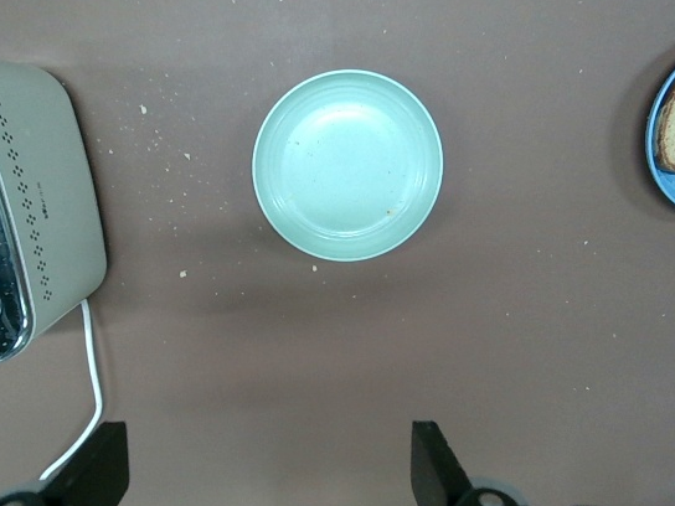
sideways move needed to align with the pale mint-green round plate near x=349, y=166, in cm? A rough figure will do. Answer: right by 6
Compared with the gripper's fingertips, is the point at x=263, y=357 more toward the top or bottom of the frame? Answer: top
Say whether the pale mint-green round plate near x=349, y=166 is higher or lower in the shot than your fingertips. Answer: higher
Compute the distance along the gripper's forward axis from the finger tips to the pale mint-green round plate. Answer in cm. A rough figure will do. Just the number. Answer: 37
